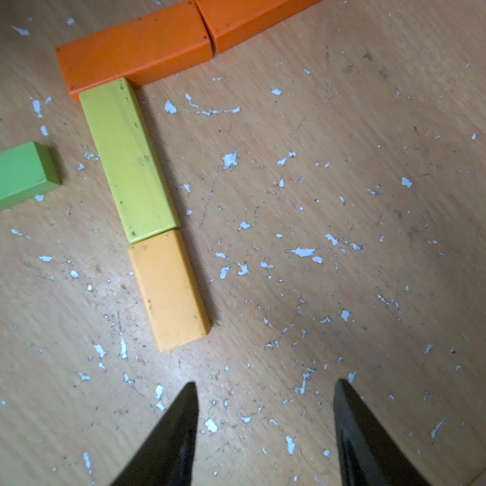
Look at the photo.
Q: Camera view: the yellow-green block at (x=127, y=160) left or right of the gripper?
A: left
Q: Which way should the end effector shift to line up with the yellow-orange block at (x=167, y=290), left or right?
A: left
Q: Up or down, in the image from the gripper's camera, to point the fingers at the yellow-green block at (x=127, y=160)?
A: up
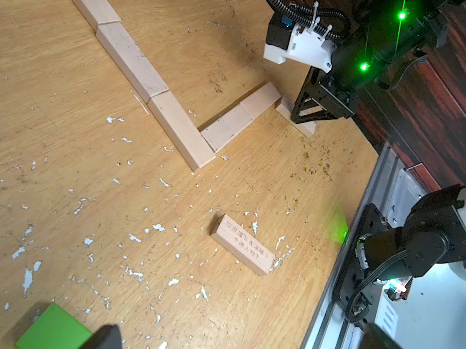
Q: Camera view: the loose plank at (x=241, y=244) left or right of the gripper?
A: right
